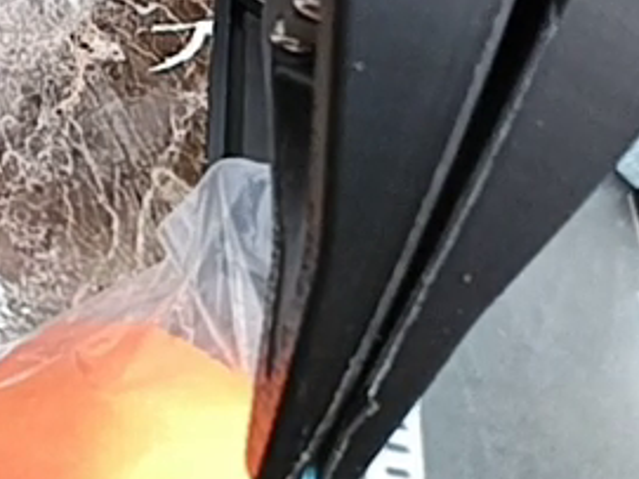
what is distance of point (119, 227) to the camera
I need it in metres. A rough figure will do. The depth is 0.29m.
Is point (493, 357) less than 0.3m from the camera? Reply YES or NO. NO
Estimate the distance that separates point (119, 227) and point (168, 454). I need it in metres. A rough figure will do. Around 0.17m, point to point.
how far away is point (199, 423) from point (493, 357)
I need it in metres. A rough figure will do. The distance is about 0.33m.
